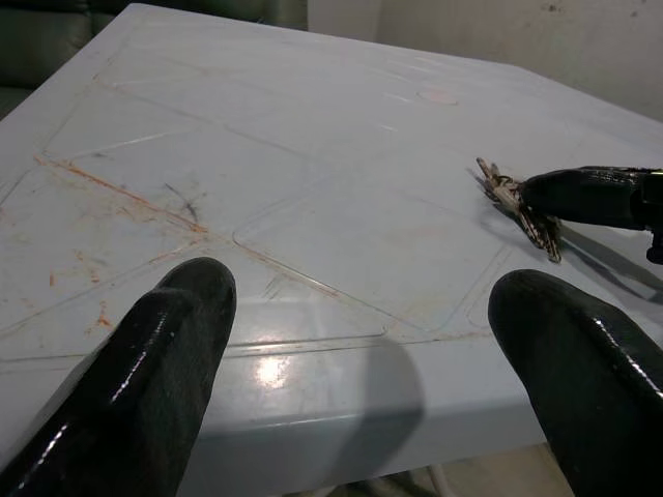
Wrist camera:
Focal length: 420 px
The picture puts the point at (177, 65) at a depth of forty-one centimetres.
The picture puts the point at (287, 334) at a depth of fifteen centimetres.
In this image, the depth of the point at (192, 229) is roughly nineteen centimetres.
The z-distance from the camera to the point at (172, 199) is twenty-one centimetres.
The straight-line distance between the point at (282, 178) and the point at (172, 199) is seven centimetres.
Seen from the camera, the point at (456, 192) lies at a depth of twenty-seven centimetres.
